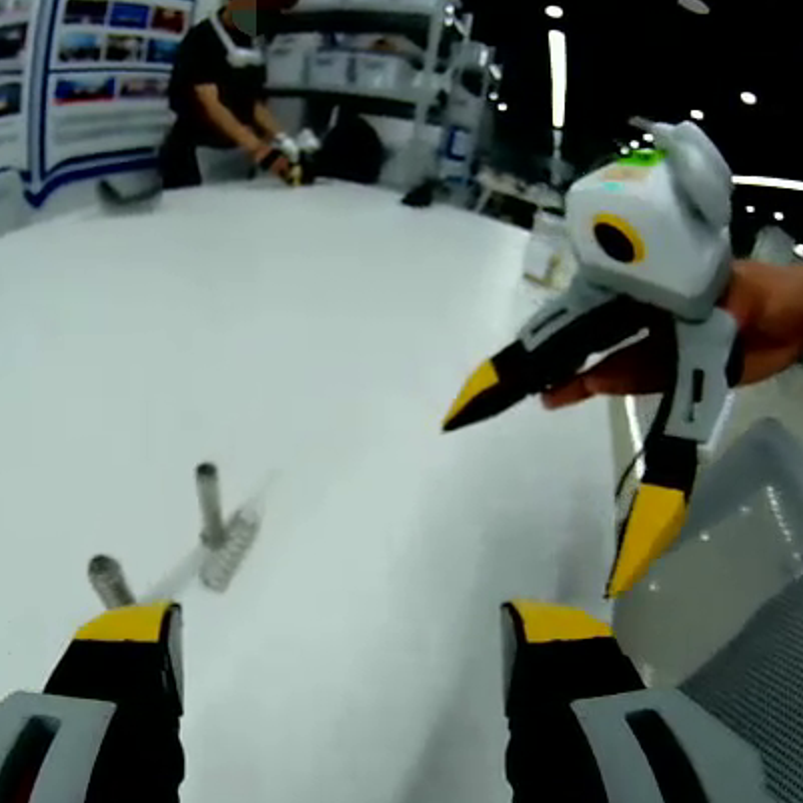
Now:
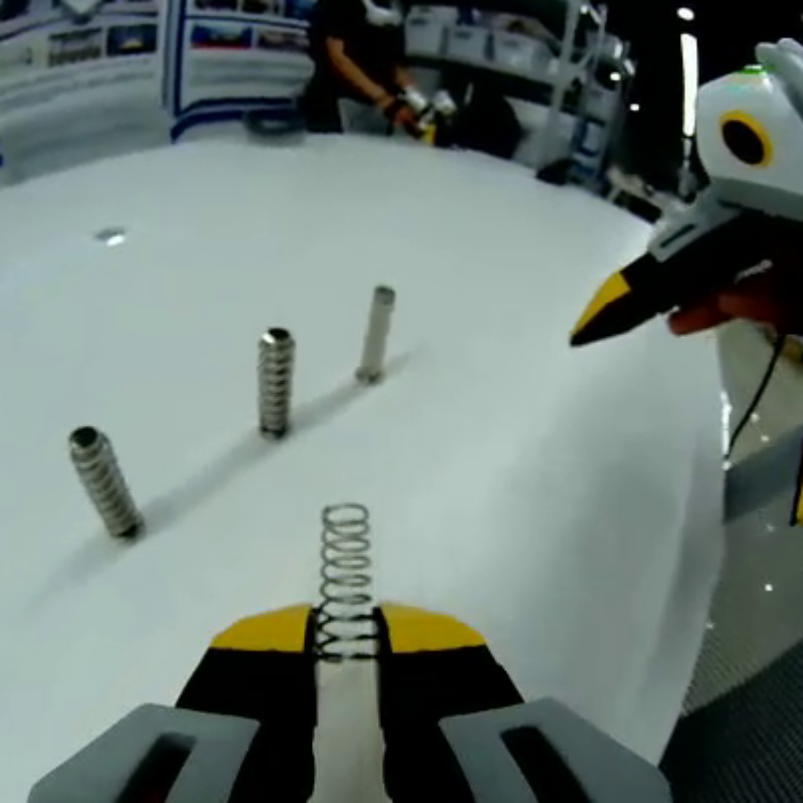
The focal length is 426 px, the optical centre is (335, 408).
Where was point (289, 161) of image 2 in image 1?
[143, 235]
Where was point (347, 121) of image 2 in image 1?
[206, 170]
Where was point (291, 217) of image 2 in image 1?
[139, 321]
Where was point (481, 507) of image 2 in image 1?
[344, 662]
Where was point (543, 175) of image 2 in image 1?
[409, 199]
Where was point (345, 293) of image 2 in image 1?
[192, 424]
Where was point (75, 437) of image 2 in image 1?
out of view
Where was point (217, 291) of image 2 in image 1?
[67, 444]
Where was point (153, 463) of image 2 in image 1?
[43, 665]
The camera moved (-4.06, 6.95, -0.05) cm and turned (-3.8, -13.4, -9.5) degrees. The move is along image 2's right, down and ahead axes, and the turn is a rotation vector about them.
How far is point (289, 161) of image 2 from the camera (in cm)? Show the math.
Same point in image 1: (143, 235)
Lens distortion: too large to triangulate
Estimated depth ≈ 72.9 cm
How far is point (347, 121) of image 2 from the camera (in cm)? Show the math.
Same point in image 1: (206, 170)
Lens distortion: too large to triangulate
Estimated depth ≈ 122.7 cm
